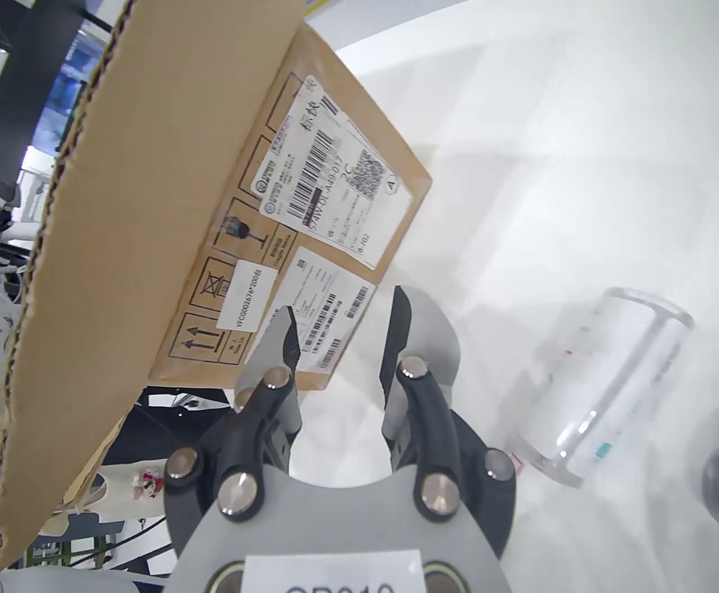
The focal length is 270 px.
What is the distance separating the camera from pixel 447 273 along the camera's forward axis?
0.715 ft

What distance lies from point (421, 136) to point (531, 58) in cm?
11.1

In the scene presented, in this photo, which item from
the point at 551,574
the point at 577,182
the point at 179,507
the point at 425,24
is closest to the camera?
the point at 179,507

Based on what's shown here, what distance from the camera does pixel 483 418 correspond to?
17.6cm

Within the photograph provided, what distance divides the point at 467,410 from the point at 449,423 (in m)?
0.13

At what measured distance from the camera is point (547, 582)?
131 millimetres

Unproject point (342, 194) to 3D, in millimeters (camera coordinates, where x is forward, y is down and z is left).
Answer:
(197, -73, 6)

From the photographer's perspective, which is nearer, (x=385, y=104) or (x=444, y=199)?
(x=444, y=199)

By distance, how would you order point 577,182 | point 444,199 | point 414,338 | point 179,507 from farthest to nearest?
point 444,199 > point 577,182 > point 414,338 > point 179,507

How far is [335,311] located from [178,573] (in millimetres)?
196

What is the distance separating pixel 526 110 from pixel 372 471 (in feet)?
1.04

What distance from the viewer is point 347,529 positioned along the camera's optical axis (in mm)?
54

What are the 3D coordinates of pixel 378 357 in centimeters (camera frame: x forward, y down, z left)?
(24.3, 5.7, -2.5)

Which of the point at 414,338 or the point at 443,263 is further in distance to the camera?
the point at 443,263

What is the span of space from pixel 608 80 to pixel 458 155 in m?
0.11

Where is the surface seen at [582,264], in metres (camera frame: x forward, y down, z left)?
(0.158, -0.019, -0.142)

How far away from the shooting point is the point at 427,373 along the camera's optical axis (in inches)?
3.26

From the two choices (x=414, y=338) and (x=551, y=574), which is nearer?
(x=414, y=338)

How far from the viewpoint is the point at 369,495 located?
0.193 ft

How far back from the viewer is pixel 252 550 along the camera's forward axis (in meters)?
0.05

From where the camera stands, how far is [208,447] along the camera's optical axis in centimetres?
7.5

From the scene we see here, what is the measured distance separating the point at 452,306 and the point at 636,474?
0.14 meters

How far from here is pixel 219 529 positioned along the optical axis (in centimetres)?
5.4
